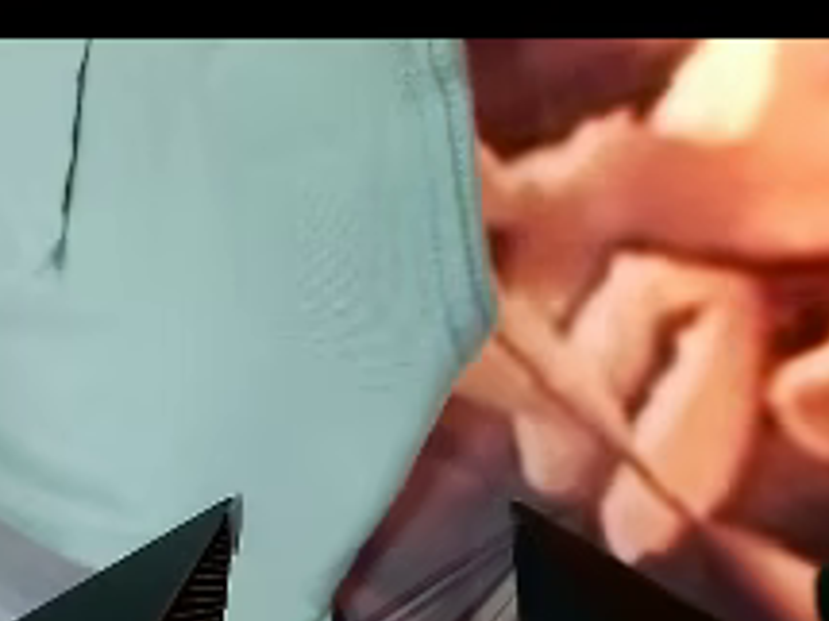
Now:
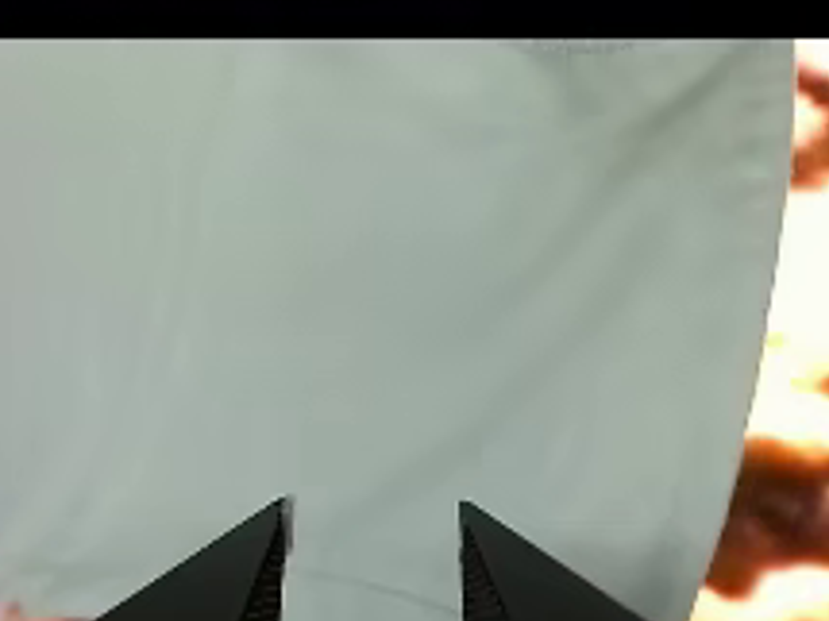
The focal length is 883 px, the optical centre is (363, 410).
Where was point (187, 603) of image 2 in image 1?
on the gripper
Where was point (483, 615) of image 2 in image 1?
on the gripper
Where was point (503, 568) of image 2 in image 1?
on the gripper
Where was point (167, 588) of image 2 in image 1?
on the gripper
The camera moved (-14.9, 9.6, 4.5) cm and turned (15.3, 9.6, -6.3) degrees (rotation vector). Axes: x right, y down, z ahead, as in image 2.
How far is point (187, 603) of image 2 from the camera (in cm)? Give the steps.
Same point in image 1: it moves with the camera, so can't triangulate
Depth by eye ~ 14.7 cm
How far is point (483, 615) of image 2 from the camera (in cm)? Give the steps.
Same point in image 1: it moves with the camera, so can't triangulate
Depth by eye ~ 17.2 cm
